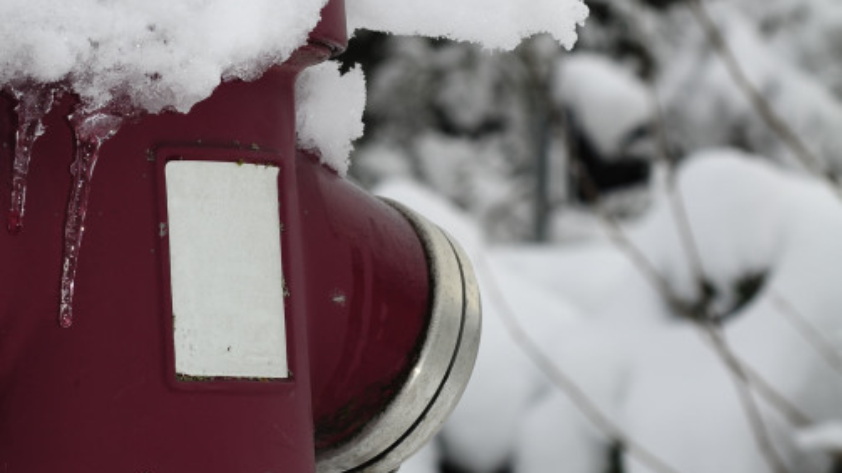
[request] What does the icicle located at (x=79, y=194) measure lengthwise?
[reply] approximately 7.4 centimeters
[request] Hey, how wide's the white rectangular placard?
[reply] approximately 3.9 centimeters
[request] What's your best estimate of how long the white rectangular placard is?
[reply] approximately 7.5 centimeters
